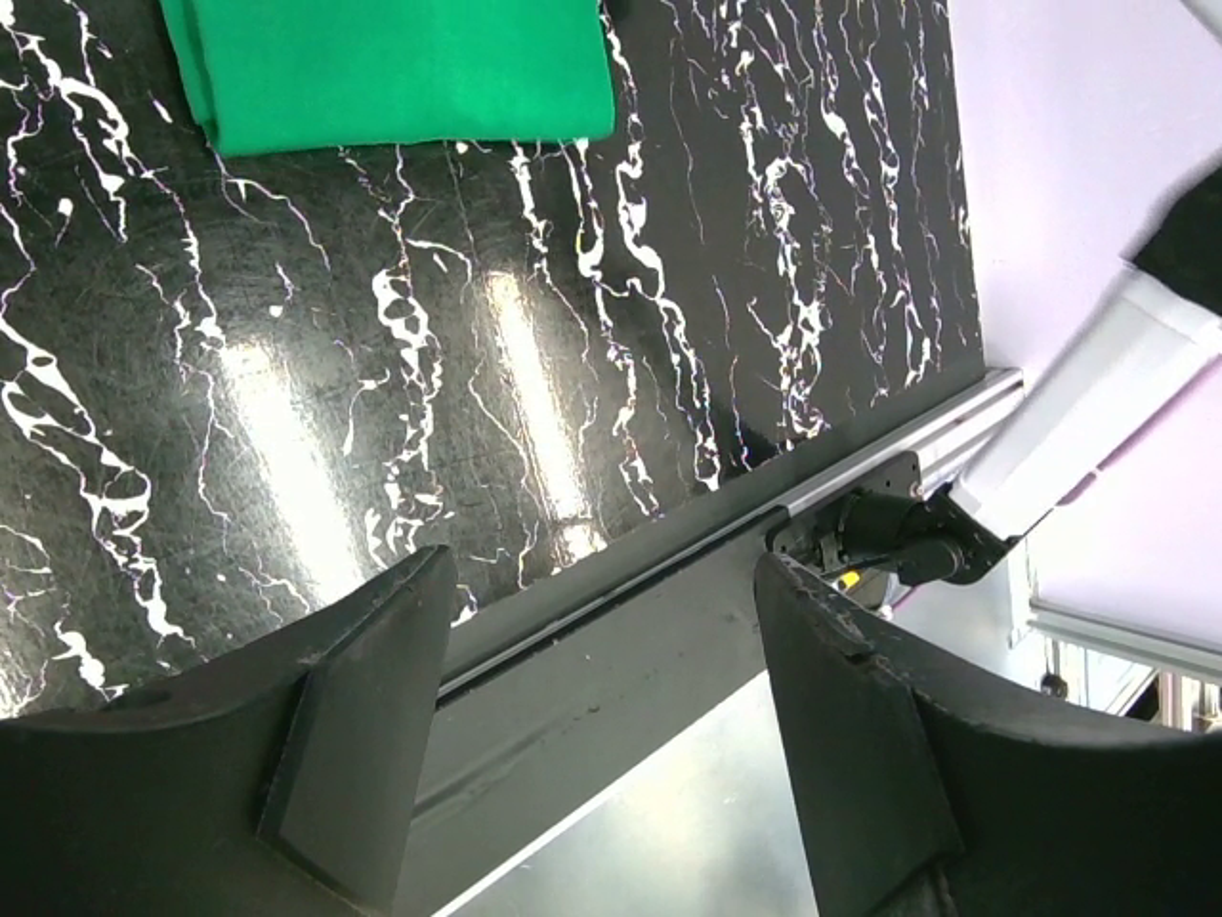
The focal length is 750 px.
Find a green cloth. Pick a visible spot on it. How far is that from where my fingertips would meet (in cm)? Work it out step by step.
Where the fingertips would meet: pixel (604, 562), depth ~ 14.9 cm
Green cloth: pixel (281, 75), depth ~ 33.0 cm
Forward = object depth - fingertip depth = 33.0 - 14.9 = 18.1 cm
Right of the fingertips ~ -14.7 cm
Down from the fingertips ~ -19.4 cm
Straight-line distance = sqrt(forward**2 + right**2 + down**2) = sqrt(18.1**2 + (-14.7)**2 + (-19.4)**2) = 30.3 cm
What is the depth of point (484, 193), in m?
0.420
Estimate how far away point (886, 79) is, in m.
0.616
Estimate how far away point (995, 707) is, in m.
0.071
